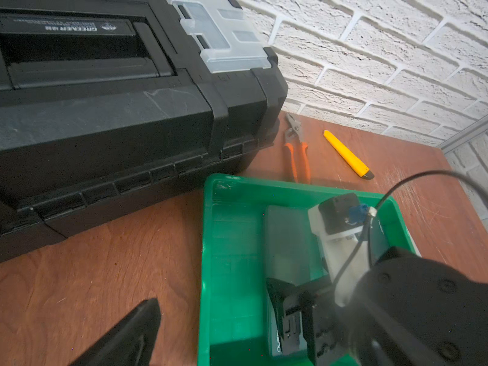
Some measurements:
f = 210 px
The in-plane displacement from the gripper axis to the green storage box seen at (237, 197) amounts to 3.1 centimeters left and 7.4 centimeters down.
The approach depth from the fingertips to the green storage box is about 22.8 centimeters.
